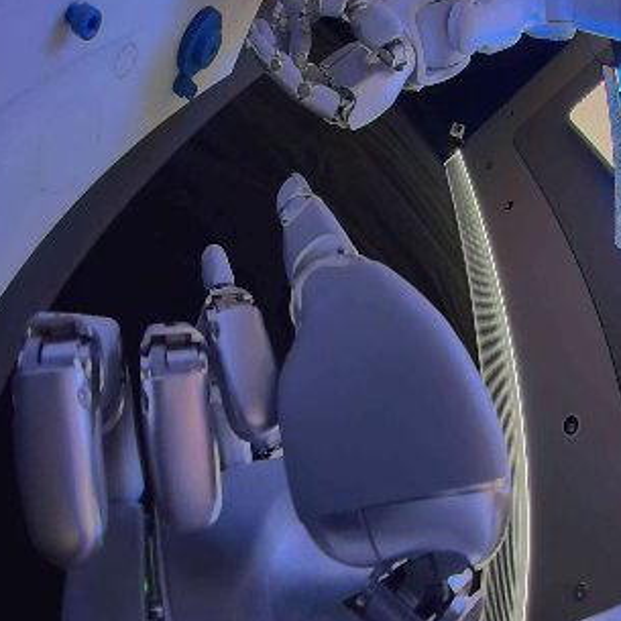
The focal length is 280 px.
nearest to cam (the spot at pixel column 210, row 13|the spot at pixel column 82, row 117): The spot at pixel column 82, row 117
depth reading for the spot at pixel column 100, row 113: 14.7 cm
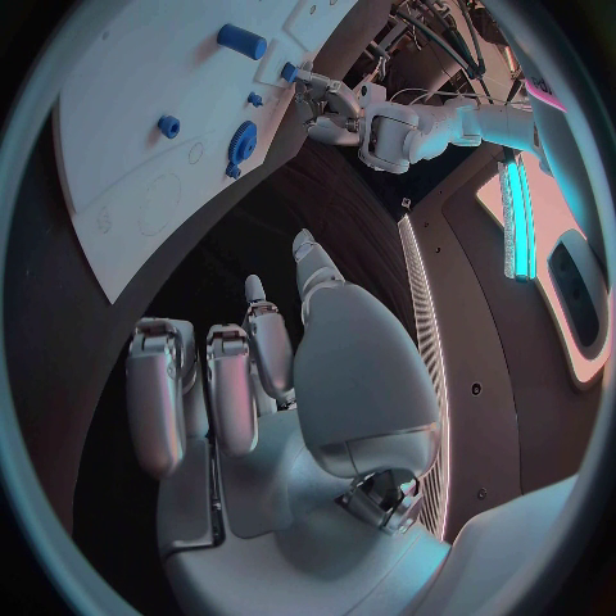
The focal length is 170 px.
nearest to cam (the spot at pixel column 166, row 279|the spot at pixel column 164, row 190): The spot at pixel column 164, row 190
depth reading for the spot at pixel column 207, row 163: 18.5 cm
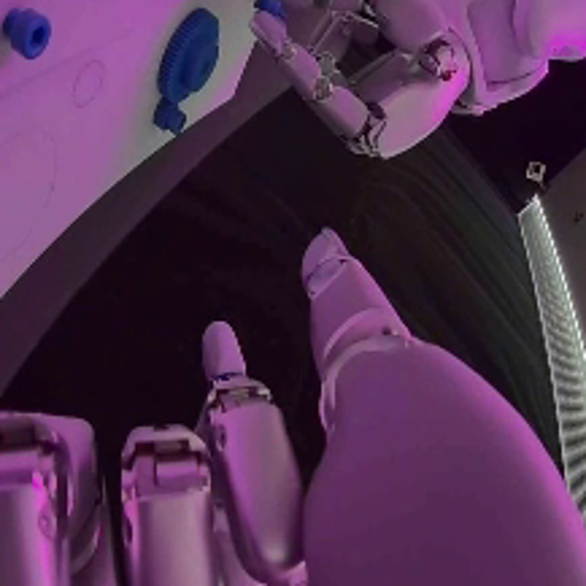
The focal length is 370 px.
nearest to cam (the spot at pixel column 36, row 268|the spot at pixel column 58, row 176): The spot at pixel column 58, row 176
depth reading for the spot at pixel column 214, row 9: 26.7 cm
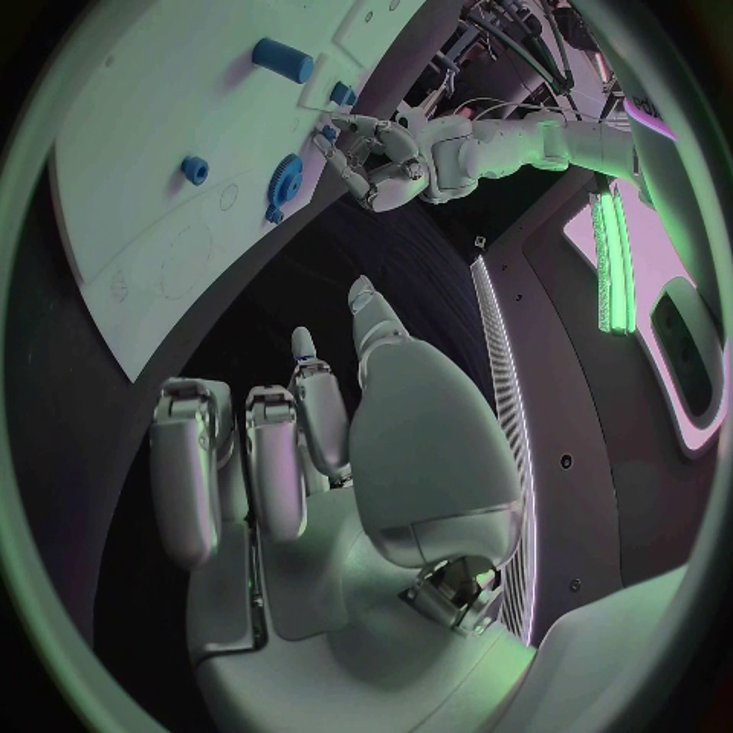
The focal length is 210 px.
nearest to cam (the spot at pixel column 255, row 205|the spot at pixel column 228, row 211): The spot at pixel column 228, row 211
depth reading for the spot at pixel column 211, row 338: 28.8 cm
